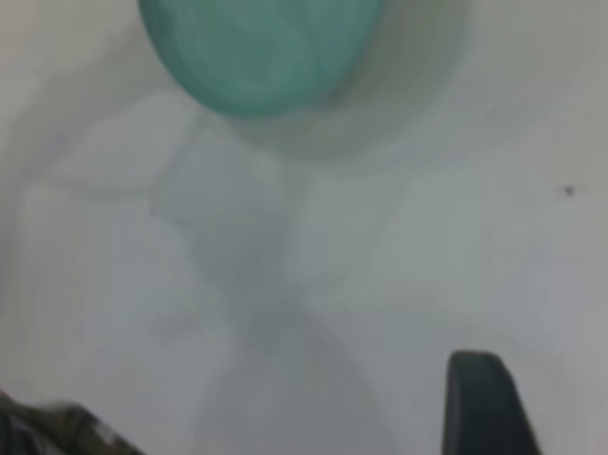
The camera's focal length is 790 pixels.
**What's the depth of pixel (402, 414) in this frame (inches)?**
16.8

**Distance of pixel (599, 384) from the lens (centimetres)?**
38.5

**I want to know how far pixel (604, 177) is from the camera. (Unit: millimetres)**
424

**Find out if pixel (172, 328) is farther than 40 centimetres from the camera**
yes

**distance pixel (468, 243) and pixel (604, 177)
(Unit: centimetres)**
7.9

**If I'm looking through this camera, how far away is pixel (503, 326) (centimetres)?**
41.8

